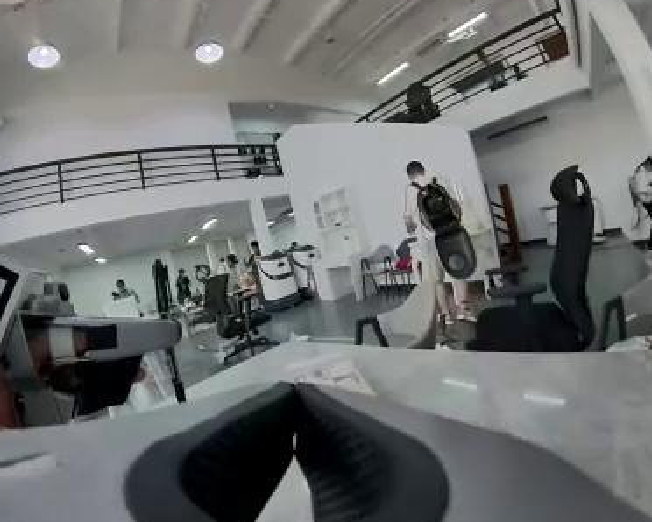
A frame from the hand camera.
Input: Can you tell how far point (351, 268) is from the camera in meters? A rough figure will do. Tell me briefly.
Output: Maybe 4.4 m.
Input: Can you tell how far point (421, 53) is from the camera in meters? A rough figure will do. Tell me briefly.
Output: Maybe 6.4 m.
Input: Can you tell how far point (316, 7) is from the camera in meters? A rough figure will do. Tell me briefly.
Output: Maybe 4.8 m.
